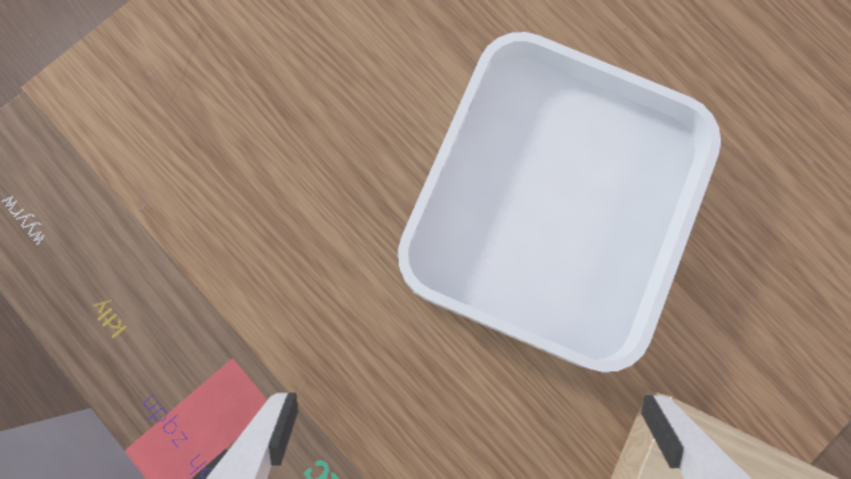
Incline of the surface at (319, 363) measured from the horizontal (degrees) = 0 deg
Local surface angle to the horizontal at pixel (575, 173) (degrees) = 0 deg
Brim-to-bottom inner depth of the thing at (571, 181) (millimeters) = 15mm
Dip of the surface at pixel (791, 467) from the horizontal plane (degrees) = 0 deg
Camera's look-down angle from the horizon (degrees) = 82 deg
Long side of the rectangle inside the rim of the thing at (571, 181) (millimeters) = 120mm
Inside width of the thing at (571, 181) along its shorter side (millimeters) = 105mm
